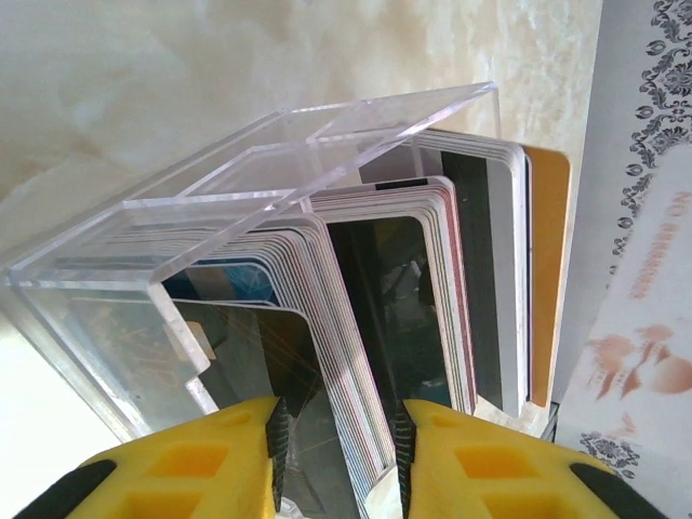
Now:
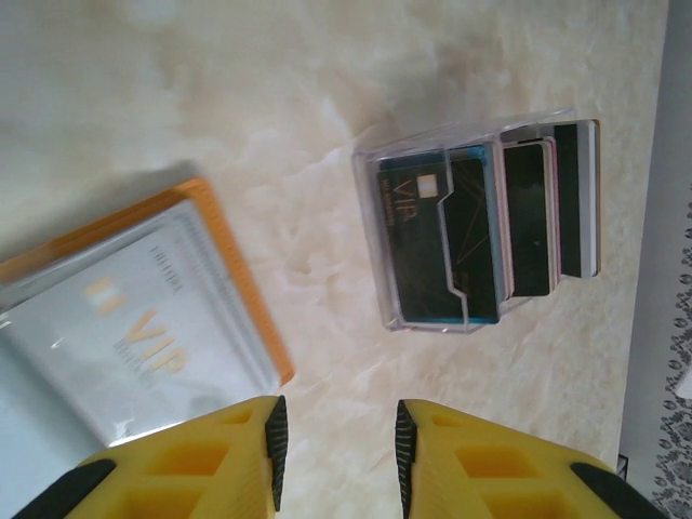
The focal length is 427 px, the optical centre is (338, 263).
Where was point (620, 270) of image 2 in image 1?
hidden
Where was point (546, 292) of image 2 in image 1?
hidden
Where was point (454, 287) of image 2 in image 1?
hidden
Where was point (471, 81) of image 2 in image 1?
[302, 18]
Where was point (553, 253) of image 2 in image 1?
[461, 388]
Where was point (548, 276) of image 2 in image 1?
hidden
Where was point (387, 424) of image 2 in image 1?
out of view
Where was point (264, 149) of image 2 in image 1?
out of view
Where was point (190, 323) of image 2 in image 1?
out of view
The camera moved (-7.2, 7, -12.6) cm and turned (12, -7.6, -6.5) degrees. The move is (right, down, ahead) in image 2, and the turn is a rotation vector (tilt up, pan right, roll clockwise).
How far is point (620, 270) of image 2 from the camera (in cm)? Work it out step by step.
Match in image 1: hidden, so can't triangulate
Depth by eye: about 51.1 cm
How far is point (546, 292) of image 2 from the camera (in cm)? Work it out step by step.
Match in image 1: hidden, so can't triangulate
Depth by eye: about 23.7 cm
